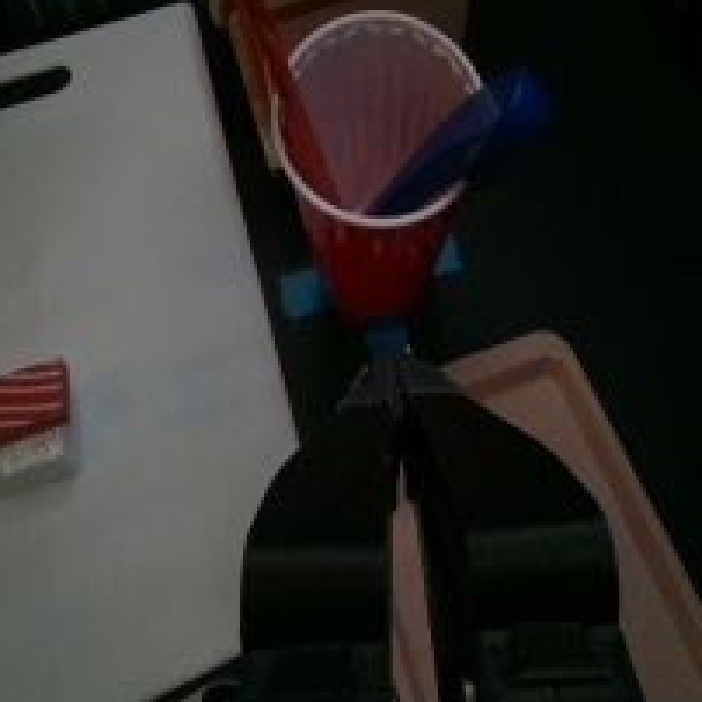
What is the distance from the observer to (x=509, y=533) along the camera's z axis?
0.242ft

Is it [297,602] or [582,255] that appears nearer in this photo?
[297,602]

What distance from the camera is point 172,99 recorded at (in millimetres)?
385

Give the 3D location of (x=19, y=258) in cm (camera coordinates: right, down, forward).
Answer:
(-20.3, -4.3, 33.7)

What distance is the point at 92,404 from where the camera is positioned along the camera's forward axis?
0.30m

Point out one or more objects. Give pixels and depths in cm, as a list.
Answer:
- red cup (370, 151): 30.7 cm
- blue utensil (470, 130): 19.8 cm
- pinkish tray (651, 599): 26.8 cm

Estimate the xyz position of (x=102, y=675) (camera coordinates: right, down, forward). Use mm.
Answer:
(-114, 112, 259)

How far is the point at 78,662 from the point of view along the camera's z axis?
26.1 cm

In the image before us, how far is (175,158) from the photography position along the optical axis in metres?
0.37

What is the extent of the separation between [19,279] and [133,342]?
8.1 cm

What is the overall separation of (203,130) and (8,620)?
0.24 meters

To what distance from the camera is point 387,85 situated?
28.1 centimetres

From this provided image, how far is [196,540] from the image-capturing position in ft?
0.92

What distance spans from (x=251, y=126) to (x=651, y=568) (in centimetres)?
31.7

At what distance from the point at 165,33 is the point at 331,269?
0.24 metres

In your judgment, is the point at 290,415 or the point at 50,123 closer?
the point at 290,415

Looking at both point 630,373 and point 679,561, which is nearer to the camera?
point 679,561

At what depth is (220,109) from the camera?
1.264 feet
